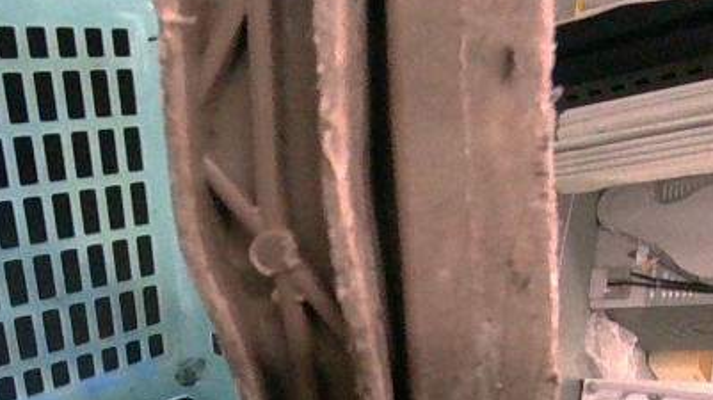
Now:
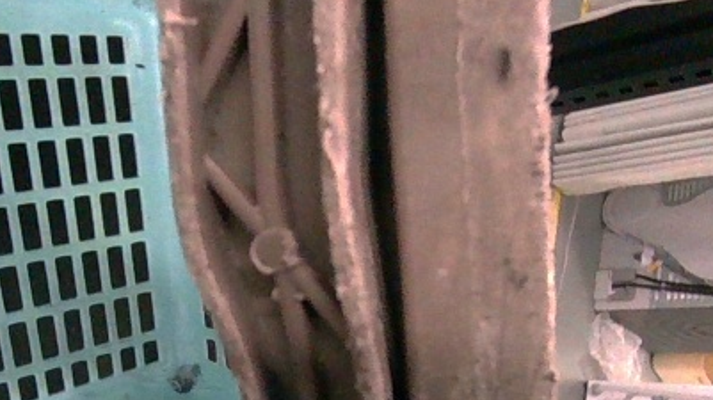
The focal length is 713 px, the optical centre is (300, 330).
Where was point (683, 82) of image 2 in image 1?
[675, 80]
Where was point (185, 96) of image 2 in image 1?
moved
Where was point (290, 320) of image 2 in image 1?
moved
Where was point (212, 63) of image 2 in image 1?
moved
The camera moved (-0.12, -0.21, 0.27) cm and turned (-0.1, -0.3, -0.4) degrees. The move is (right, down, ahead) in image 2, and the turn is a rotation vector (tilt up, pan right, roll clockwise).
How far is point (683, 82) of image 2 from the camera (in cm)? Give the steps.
In image 1: (675, 80)
Lens distortion: small
With the camera's turn undone = (675, 80) rotated by (0.1, 0.3, 0.4) degrees = (682, 81)
Disparity in x = 682 - 683 = -1 px, too small to triangulate
Depth by eye ≈ 69.0 cm
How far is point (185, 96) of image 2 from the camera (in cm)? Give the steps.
In image 1: it moved, so can't triangulate
Depth by eye ≈ 7.0 cm
